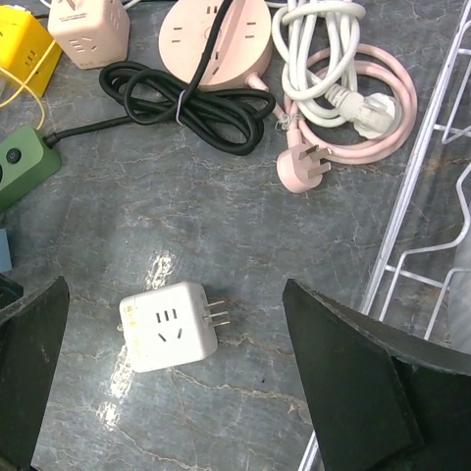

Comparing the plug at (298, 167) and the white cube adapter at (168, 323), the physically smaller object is the plug.
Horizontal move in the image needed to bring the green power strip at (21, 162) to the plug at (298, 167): right.
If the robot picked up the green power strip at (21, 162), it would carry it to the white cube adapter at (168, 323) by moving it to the right in the frame.
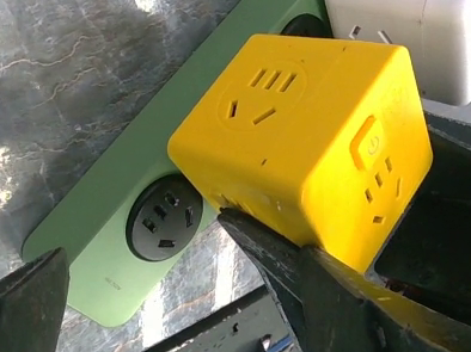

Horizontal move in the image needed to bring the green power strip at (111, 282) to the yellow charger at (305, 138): right.
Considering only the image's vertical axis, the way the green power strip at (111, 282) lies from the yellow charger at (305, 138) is down.
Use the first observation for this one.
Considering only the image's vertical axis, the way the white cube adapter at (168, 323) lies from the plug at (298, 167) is down.
